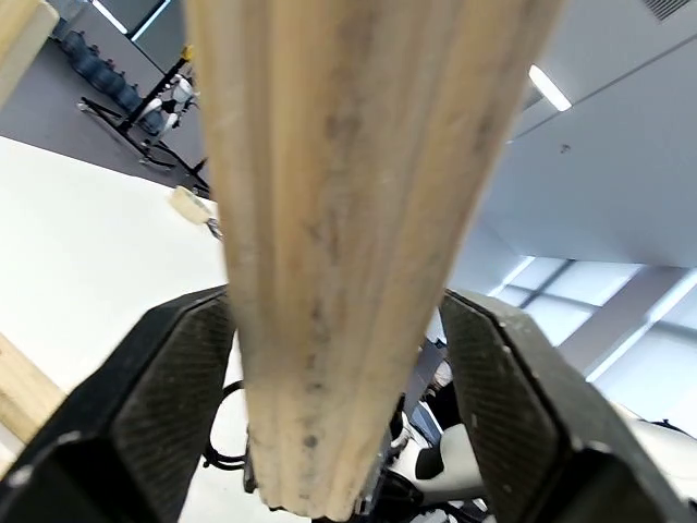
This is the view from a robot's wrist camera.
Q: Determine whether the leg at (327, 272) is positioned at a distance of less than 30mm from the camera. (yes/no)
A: no
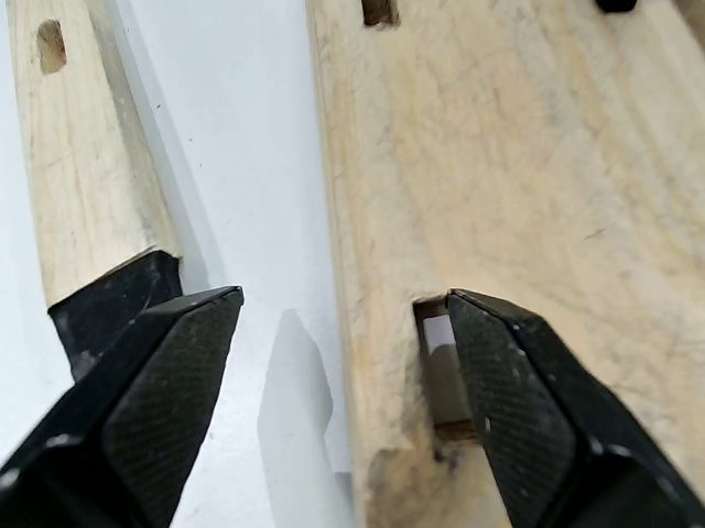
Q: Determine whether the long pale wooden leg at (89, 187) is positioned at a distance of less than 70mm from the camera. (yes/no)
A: no
